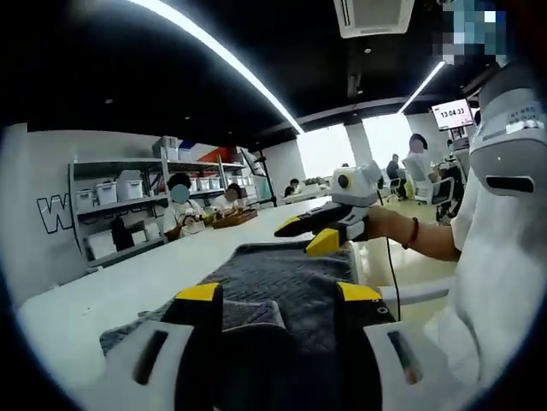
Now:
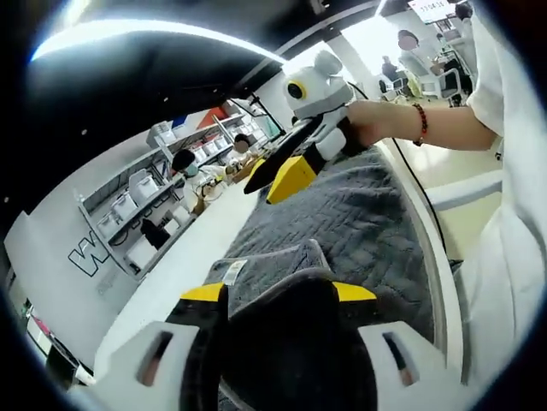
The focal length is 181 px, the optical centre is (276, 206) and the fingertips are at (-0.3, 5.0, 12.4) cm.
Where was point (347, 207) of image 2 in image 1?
[308, 286]
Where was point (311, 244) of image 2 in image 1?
[272, 305]
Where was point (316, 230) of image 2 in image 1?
[279, 296]
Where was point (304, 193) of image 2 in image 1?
[275, 264]
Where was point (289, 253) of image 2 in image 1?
[252, 306]
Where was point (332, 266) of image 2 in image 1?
[286, 325]
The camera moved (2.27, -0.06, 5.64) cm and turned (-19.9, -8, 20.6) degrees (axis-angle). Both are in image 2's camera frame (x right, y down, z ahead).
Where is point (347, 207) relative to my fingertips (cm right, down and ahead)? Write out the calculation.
In image 1: (308, 286)
Lens distortion: small
Corrected for the turn = (308, 286) rotated by (19.9, 8, -20.6) degrees = (346, 202)
Disparity in y = 202 - 207 = -5 px, too small to triangulate
Estimated depth ≈ 22.6 cm
Right of the camera ≈ 9.3 cm
Down from the camera ≈ 0.2 cm
Offset = (right, down, depth) - fingertips = (9.3, 0.2, 22.6) - (-0.3, 5.0, 12.4) = (9.6, -4.8, 10.2) cm
Between the fingers? no
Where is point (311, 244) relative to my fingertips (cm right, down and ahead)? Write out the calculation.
In image 1: (272, 305)
Lens distortion: too large to triangulate
Estimated depth ≈ 20.1 cm
Right of the camera ≈ 4.0 cm
Down from the camera ≈ 4.4 cm
Offset = (right, down, depth) - fingertips = (4.0, 4.4, 20.1) - (-0.3, 5.0, 12.4) = (4.3, -0.6, 7.7) cm
Between the fingers? no
